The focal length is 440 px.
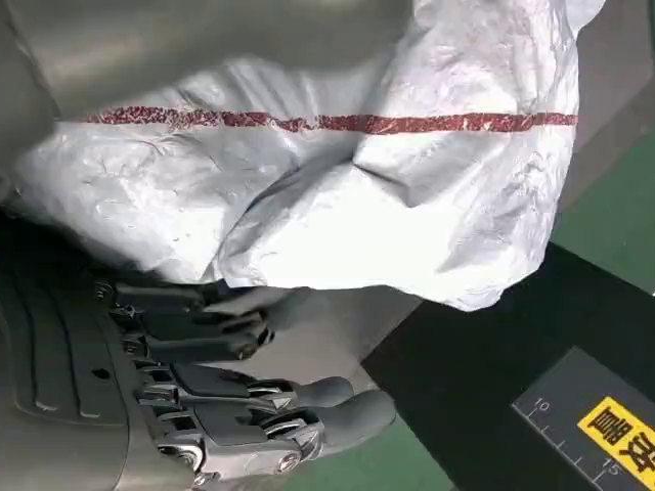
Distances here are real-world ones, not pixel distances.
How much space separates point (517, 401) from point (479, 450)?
3.3 centimetres

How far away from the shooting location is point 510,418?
0.778ft

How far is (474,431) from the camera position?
243mm

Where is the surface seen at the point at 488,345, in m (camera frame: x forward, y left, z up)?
(0.261, -0.092, -0.057)

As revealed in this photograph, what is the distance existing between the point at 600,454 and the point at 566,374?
0.125 feet

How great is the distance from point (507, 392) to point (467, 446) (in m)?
0.036

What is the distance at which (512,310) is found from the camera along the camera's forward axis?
26.5 centimetres

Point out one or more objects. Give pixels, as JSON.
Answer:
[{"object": "parcel", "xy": [350, 204]}]

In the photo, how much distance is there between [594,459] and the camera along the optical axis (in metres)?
0.212

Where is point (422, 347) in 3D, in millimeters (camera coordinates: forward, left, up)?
(280, -58, -63)

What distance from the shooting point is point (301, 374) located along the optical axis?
267 mm

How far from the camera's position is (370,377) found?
0.297 meters

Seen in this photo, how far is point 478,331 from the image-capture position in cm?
26.8

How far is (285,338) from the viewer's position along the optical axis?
24.5 centimetres
